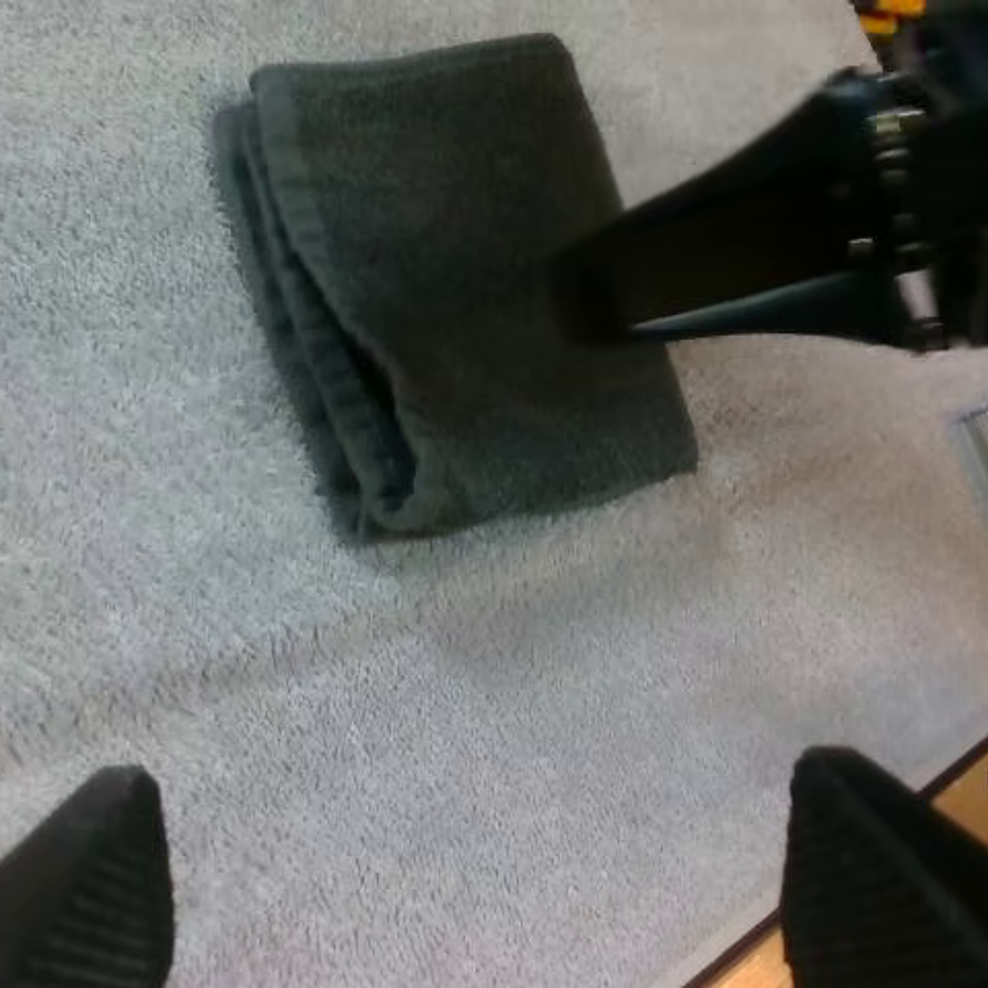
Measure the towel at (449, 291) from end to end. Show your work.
Physical size ≈ 14.5 cm
Edges: (377, 62), (519, 512)
Size in the image = √((519 − 377)² + (512 − 62)²) = 472 px
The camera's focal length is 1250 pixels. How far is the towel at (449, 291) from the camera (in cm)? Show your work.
Distance from the camera = focal length × physical size / size in the image = 1250 × 14.5 / 472 = 38.4 cm
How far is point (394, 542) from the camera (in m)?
0.36
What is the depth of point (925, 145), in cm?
23.7
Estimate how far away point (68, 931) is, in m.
0.08
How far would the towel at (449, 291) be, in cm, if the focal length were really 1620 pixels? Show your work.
Distance from the camera = focal length × physical size / size in the image = 1620 × 14.5 / 472 = 49.8 cm
